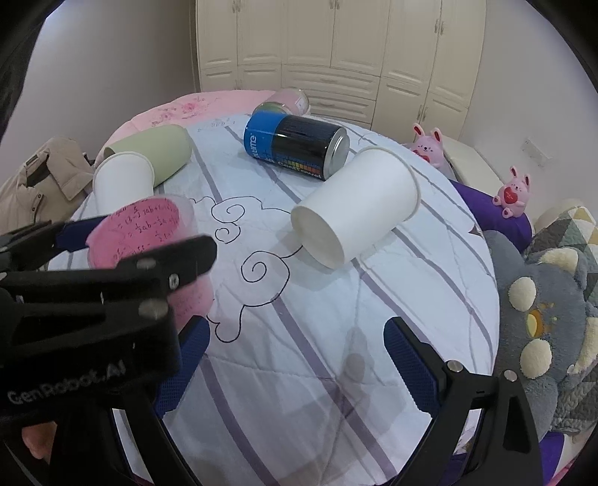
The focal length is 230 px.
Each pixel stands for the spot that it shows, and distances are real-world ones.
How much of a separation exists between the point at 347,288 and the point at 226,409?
11.1cm

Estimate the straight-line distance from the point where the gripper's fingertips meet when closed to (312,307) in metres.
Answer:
0.022

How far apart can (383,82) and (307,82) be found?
60.1cm

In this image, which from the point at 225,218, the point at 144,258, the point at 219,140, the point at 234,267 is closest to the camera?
the point at 144,258

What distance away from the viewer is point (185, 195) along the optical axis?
22.5 centimetres

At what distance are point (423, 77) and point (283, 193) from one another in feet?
6.193

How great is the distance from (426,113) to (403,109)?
0.650 feet

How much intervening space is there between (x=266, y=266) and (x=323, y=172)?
4.75 inches

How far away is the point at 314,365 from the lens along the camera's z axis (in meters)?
0.123

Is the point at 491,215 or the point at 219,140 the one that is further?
the point at 491,215

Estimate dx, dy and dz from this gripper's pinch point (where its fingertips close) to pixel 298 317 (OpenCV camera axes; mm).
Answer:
(1, 3, 14)

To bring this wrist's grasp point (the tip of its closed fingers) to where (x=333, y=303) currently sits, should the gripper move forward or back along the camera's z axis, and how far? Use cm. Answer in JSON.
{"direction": "forward", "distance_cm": 2.1}

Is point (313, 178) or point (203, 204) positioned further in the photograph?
point (313, 178)

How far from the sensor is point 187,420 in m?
0.095

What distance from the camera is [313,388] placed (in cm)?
11.4

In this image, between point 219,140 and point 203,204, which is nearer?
point 203,204

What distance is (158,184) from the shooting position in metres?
0.240

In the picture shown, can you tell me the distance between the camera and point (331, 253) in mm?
150

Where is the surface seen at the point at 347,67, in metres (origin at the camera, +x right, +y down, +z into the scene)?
(0.400, -1.444, 1.297)

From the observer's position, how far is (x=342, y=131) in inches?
8.31

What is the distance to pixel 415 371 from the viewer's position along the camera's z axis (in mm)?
74

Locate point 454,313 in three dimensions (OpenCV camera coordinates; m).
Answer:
(0.123, 0.044, 0.143)

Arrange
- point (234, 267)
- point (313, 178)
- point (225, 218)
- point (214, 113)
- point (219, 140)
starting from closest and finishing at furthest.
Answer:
point (234, 267), point (225, 218), point (313, 178), point (219, 140), point (214, 113)

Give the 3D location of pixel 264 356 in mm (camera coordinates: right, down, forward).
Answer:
(-18, 59, 126)

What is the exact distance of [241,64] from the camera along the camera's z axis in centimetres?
141.2

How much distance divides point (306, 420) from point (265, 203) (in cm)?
18.2

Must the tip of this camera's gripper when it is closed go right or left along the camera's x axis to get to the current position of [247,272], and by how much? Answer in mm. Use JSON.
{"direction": "left", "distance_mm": 35}
